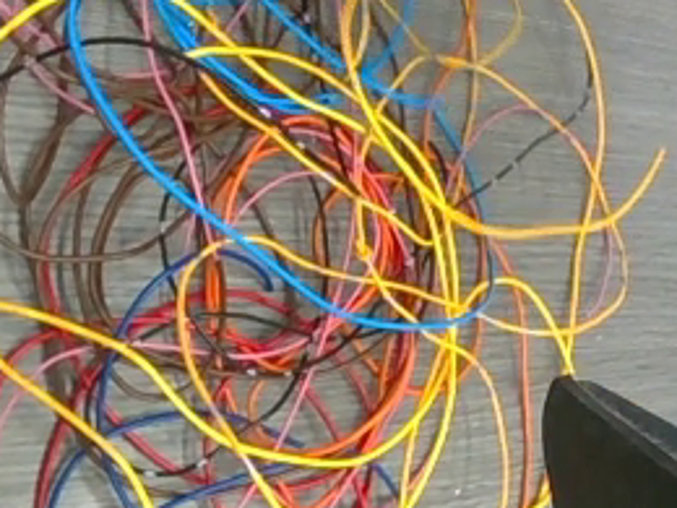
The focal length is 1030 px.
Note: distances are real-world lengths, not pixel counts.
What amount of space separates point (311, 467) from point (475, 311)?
75 mm

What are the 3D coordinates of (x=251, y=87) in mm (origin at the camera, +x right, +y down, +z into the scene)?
(-26, -48, 299)

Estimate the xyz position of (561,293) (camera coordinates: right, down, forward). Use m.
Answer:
(0.081, 0.015, 0.381)

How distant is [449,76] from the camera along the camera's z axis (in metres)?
0.361

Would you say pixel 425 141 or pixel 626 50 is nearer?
pixel 425 141

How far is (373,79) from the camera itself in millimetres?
337

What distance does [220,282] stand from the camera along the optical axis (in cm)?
28.7

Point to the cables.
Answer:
[227, 251]

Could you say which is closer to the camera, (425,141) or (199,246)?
(199,246)

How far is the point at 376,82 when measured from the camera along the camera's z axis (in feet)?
1.114

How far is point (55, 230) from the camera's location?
0.265 meters

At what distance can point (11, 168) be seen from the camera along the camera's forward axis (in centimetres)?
26.0

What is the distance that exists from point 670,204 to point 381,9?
16.1cm

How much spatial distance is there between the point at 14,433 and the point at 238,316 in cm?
6.6

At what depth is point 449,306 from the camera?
327mm

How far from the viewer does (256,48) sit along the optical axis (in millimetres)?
307

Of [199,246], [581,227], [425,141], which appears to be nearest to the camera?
[199,246]

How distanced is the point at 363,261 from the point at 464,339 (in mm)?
50
